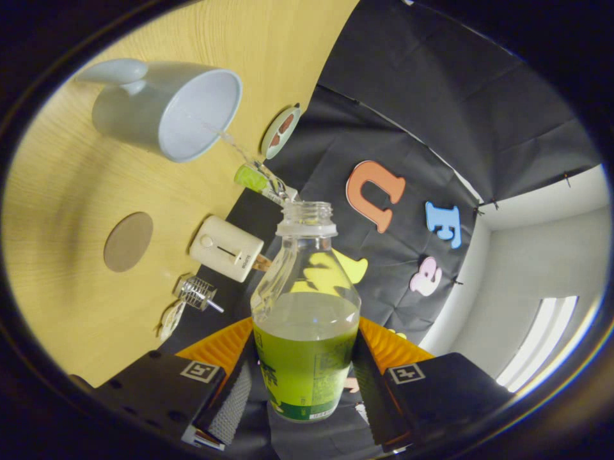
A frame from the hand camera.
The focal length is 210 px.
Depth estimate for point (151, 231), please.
about 11.7 inches
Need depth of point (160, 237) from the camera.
about 13.4 inches
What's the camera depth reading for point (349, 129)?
about 32.1 inches
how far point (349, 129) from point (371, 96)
about 9.4 inches
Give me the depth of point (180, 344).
about 26.4 inches
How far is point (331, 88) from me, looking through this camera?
about 30.7 inches
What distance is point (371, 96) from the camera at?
about 28.7 inches
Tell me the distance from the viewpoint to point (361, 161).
about 33.3 inches
